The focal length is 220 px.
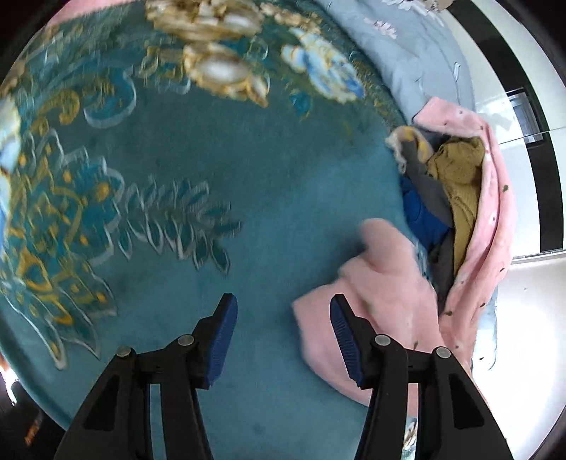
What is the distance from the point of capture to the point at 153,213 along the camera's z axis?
140 millimetres

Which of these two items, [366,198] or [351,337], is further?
[366,198]

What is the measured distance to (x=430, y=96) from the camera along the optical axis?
0.425 m

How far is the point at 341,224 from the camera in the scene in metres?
0.240

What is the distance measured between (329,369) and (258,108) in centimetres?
27.8

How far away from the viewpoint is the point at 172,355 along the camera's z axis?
0.063m

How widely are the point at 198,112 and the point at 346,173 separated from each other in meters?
0.188

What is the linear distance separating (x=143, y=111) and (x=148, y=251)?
128mm

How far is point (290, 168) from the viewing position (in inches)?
8.37

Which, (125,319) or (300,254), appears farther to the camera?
(300,254)

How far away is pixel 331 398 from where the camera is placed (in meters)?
0.204

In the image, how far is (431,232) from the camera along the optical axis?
1.131 feet

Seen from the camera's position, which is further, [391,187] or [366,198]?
[391,187]

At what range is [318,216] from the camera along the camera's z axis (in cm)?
22.3

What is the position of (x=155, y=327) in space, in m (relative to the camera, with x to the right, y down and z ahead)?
(-0.091, 0.061, 0.130)

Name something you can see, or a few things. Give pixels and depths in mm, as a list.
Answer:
- teal floral-patterned blanket (198, 184): 162 mm

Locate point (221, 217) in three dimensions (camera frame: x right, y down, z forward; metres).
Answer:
(-0.048, -0.020, 0.170)

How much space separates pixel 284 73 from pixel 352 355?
1.069 ft
